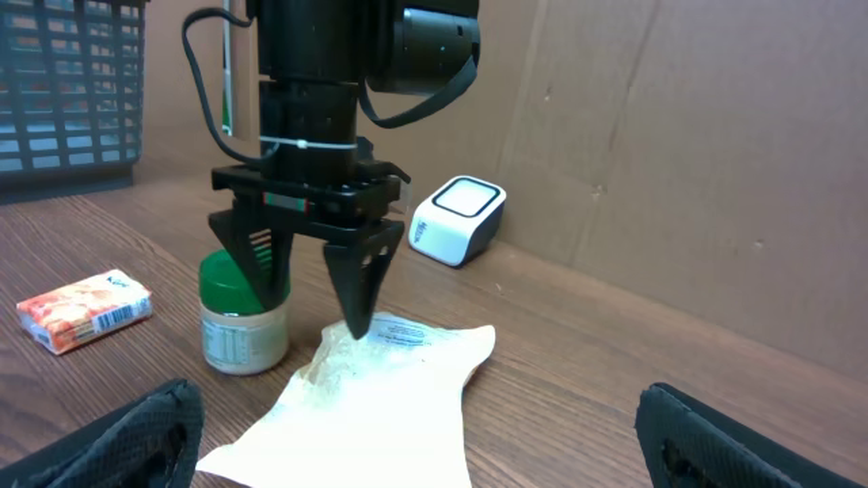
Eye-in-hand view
### Homework: given the wrist camera view, must the robot's hand move up or down to point directly at the white pouch? Answer in JSON.
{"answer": "down"}

### Estimate the left/right move needed to align the gripper with the white pouch. [cm] No need to be exact. Answer in JSON. Count right as positive.
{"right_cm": -5}

### State the distance between the gripper fingertips and the green lid. [cm] No need to be exact. Answer in JSON.
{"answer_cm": 26}

### What is the Euclidean distance from the gripper fingertips to the orange Kleenex tissue pack in cm? No need to be exact. Answer in JSON.
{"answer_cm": 37}

